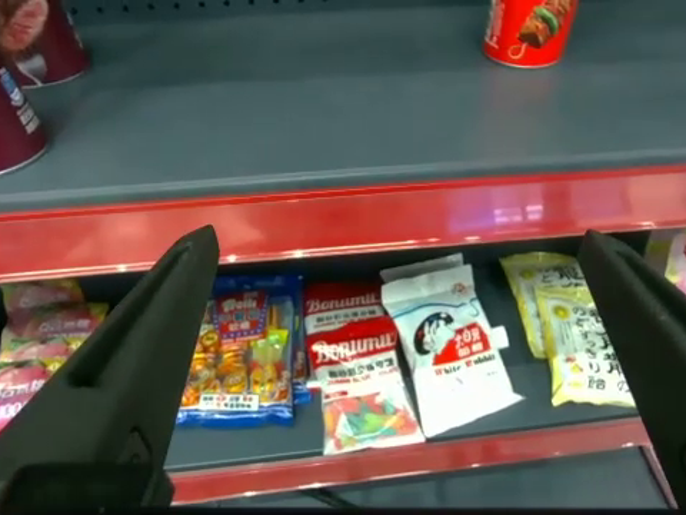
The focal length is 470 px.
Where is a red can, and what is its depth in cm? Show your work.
Location: (530, 23)
Edges: (486, 33), (568, 33)
Apparent span = 568 - 486 = 82 px
Physical span: about 6.4 cm
Depth = focal length * physical span / apparent span = 470 * 6.4 / 82 = 36.7 cm
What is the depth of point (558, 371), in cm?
64.0
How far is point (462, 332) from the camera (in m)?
0.65
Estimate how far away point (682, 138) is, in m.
0.31
